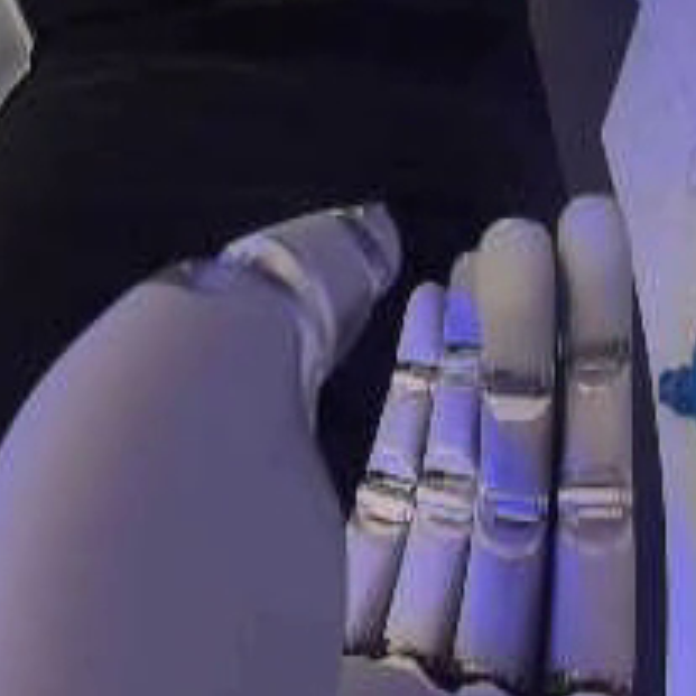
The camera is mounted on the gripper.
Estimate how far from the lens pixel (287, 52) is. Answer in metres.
~1.044 m
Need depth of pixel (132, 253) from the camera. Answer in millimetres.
~847 mm
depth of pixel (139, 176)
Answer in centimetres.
~93.5 cm
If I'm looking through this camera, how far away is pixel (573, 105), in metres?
~0.421 m
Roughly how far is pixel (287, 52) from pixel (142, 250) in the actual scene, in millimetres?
~548 mm
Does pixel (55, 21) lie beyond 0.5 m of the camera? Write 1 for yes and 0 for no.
1
